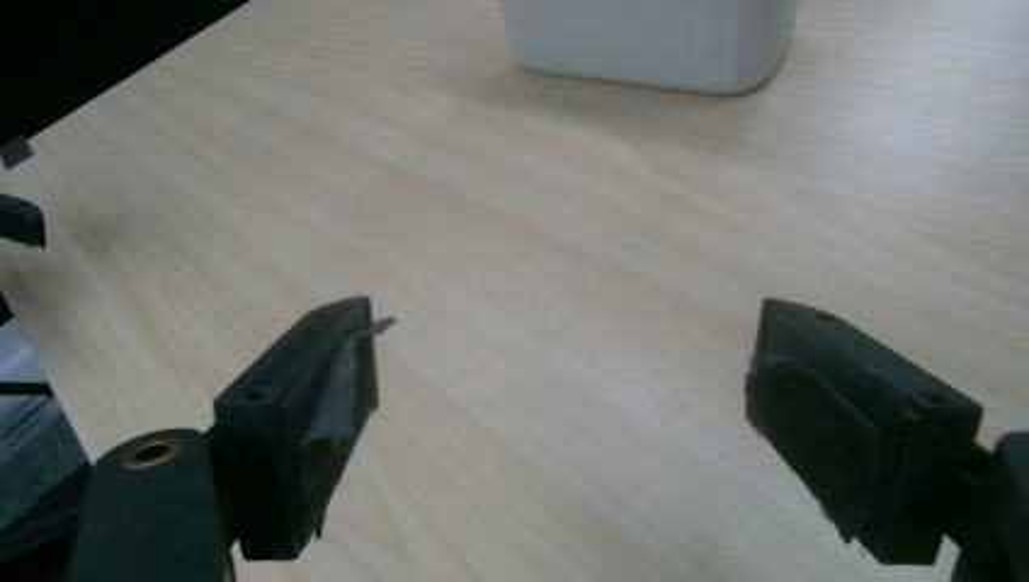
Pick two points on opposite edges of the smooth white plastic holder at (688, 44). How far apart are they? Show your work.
Actual span ≈ 13.9 cm
Opposite edges: (513, 47), (787, 47)
Span in pixels = 787 - 513 = 274 px
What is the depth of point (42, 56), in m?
0.47
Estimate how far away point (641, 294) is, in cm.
19.9
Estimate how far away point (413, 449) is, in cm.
18.4
